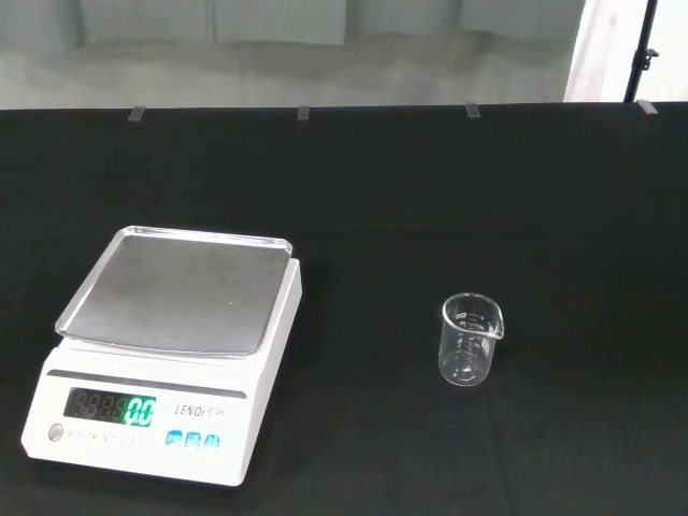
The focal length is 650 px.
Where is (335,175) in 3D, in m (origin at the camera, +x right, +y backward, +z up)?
(-0.015, -0.897, 0.114)

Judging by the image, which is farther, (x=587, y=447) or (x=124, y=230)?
(x=124, y=230)

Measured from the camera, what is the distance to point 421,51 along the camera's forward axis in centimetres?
130.8

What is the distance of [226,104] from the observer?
1.373m

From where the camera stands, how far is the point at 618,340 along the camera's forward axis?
66.7 cm

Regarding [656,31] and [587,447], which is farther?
[656,31]

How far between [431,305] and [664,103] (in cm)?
62.6

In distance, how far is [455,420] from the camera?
591 mm

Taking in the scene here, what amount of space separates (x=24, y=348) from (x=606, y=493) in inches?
21.69

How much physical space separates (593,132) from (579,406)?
52.6 centimetres

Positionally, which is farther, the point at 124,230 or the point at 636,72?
the point at 636,72

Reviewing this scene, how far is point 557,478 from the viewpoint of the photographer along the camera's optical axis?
548 mm

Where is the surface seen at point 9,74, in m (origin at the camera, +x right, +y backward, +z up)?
(-0.666, -1.308, 0.365)

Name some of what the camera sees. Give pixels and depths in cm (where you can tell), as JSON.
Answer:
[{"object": "beaker", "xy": [469, 340]}, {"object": "scale", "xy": [167, 355], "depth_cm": 57.1}]

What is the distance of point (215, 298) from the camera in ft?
2.010

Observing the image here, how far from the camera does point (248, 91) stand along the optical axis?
53.40 inches

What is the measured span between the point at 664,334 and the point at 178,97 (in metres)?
1.041

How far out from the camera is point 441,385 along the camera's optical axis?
62.0 centimetres
